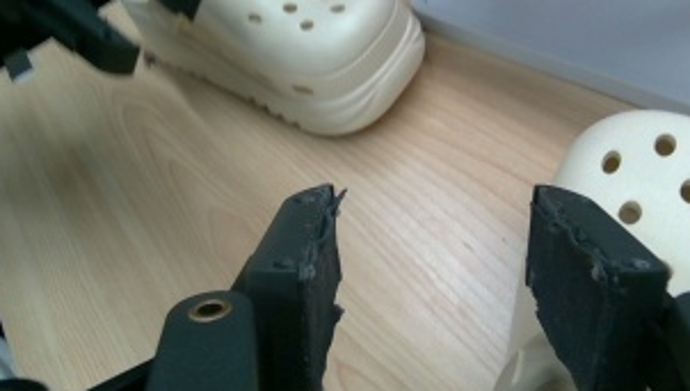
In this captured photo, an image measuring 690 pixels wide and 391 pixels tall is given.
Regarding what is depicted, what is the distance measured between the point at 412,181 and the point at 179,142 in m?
0.17

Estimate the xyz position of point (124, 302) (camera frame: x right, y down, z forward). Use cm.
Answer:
(-11.8, 5.8, 27.9)

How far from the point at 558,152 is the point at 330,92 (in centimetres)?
12.6

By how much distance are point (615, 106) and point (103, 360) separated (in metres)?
0.30

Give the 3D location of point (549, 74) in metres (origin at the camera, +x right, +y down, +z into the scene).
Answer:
(0.121, -0.072, 0.283)

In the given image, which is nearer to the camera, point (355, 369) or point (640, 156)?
point (640, 156)

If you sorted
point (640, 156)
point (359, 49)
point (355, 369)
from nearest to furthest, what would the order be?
1. point (640, 156)
2. point (355, 369)
3. point (359, 49)

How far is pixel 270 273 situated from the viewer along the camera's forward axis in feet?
0.24

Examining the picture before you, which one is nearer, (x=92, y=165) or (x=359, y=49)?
(x=359, y=49)

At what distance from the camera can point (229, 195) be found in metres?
0.30

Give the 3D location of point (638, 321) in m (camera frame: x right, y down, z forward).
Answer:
(0.043, 0.018, 0.068)

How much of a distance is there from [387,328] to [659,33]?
8.81 inches

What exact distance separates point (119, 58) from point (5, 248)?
19.8cm

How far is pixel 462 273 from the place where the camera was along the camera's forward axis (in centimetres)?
22.7

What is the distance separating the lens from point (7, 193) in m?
0.37

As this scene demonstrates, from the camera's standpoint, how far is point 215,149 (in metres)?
0.33

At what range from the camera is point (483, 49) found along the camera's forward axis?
31.0cm

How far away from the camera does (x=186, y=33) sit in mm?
338

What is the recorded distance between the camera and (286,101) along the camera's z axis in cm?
29.8

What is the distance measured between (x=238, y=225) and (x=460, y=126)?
13.7 centimetres

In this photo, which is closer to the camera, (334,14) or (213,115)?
(334,14)

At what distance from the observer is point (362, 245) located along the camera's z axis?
0.829ft

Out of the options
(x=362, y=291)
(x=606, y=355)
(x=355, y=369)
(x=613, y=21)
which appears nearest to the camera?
(x=606, y=355)
